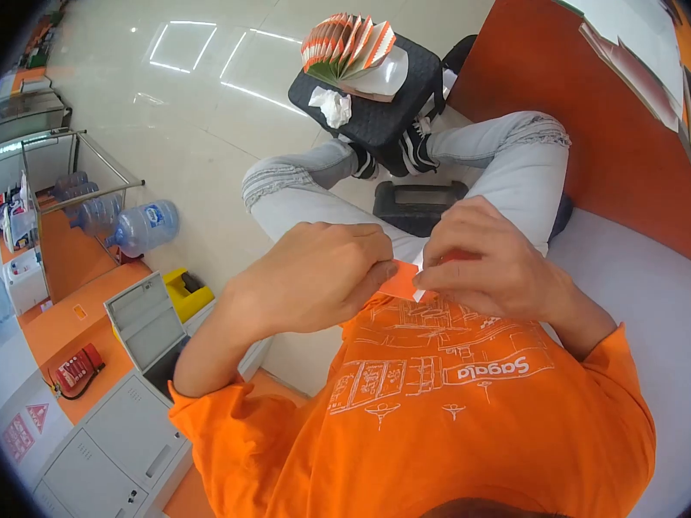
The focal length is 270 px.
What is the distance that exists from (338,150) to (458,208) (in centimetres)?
55.4

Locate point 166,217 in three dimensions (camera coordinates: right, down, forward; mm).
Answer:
(-984, -225, 1197)

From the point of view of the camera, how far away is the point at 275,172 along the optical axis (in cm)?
47.3

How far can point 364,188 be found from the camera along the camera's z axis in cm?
103.2

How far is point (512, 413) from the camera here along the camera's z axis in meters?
0.156

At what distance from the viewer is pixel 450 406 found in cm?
19.1

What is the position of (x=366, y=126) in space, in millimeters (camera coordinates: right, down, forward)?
(41, -289, 525)

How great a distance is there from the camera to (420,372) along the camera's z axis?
0.251 meters

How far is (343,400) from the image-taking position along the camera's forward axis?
232mm

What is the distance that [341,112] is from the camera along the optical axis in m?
0.504

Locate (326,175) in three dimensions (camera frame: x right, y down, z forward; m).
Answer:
(-0.048, -0.202, 0.617)

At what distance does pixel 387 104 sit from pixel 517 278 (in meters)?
0.490

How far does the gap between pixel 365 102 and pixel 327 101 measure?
83 mm

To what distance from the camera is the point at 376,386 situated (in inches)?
9.54

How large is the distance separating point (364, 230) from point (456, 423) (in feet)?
0.587

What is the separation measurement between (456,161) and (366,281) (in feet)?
1.847

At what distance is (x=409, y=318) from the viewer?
355mm
